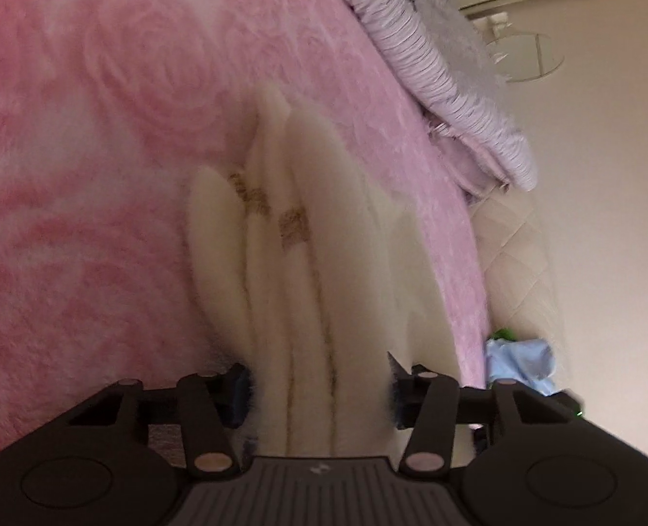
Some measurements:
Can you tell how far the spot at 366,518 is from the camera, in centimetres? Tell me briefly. 4.6 centimeters or so.
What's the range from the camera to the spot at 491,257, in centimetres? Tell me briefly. 118.0 centimeters.
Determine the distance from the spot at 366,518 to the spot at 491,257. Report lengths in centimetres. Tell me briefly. Around 127.6 centimeters.
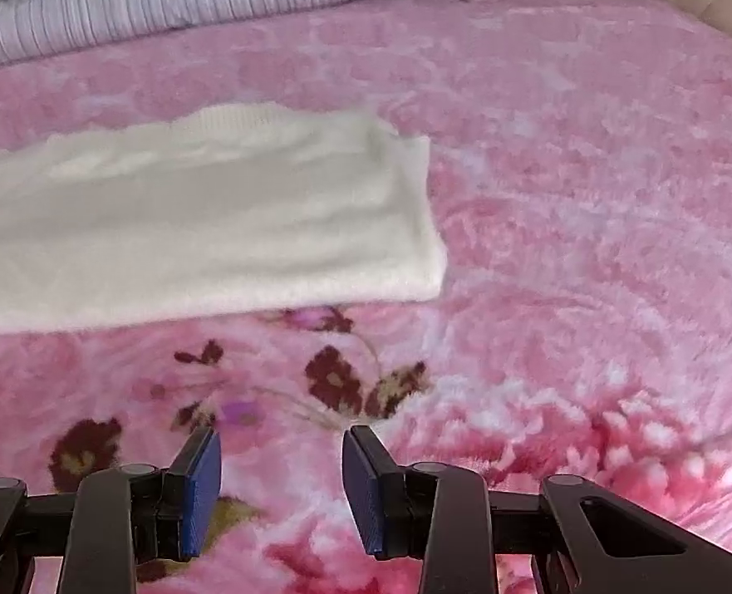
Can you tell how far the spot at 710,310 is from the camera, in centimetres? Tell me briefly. 38.5 centimeters or so.
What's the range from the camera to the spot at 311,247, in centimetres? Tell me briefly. 41.2 centimeters.
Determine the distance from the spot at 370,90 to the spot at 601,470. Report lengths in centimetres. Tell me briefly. Around 51.0 centimeters.
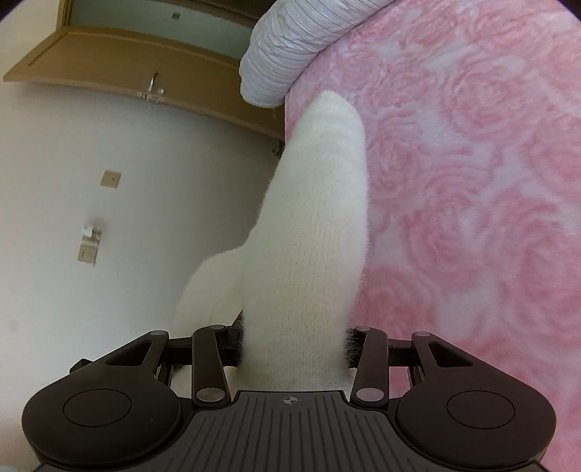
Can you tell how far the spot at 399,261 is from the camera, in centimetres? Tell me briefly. 27.8 centimeters or so.
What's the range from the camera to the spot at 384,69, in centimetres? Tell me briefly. 33.1 centimeters.
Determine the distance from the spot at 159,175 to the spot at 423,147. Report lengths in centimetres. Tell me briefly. Around 125.0 centimeters.
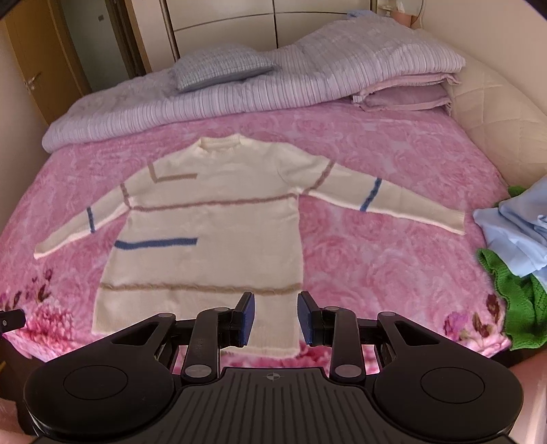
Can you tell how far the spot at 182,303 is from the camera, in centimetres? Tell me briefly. 47.0 centimeters or so.
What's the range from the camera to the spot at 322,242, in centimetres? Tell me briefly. 52.9 centimeters.
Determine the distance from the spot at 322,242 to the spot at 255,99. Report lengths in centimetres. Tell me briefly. Around 60.3 centimeters.
